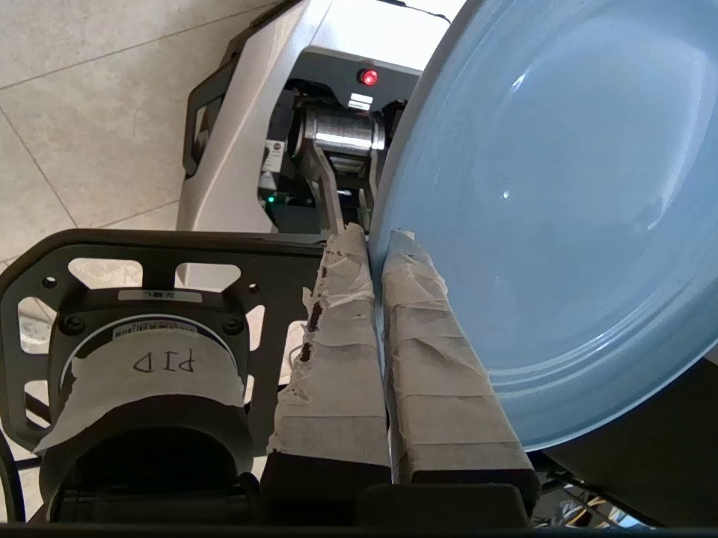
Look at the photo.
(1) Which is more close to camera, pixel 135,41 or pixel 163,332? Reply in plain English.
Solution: Closer: pixel 163,332
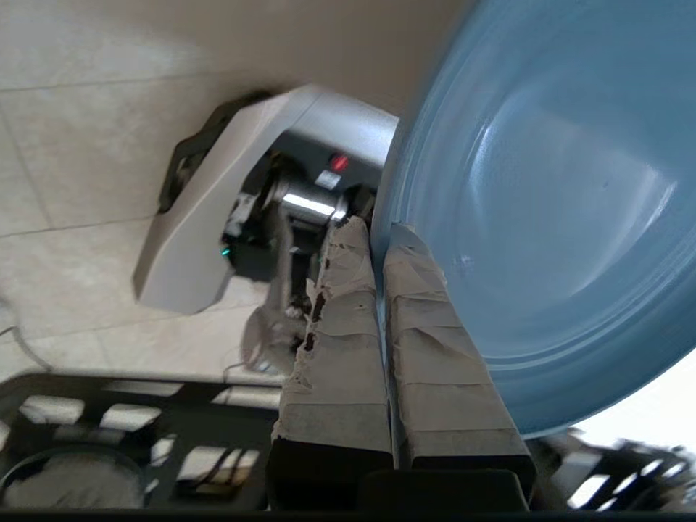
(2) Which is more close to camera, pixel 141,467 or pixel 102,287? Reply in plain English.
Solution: Closer: pixel 141,467
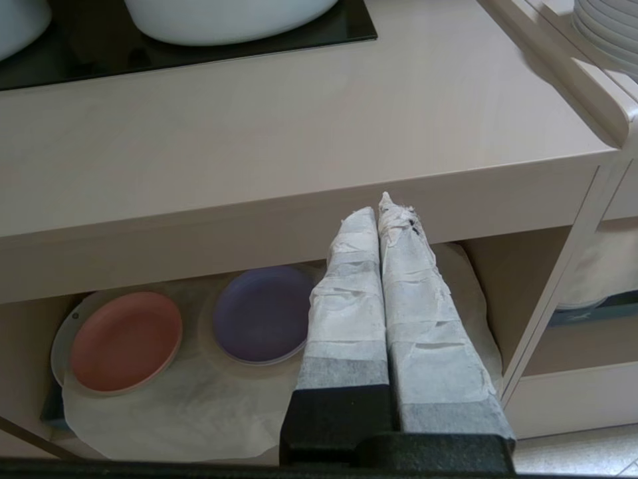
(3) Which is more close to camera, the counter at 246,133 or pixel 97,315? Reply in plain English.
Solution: Closer: the counter at 246,133
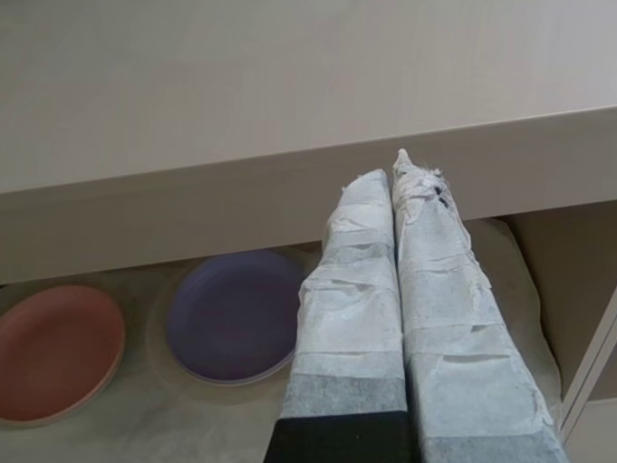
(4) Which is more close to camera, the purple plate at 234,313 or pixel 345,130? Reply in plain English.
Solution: Closer: pixel 345,130
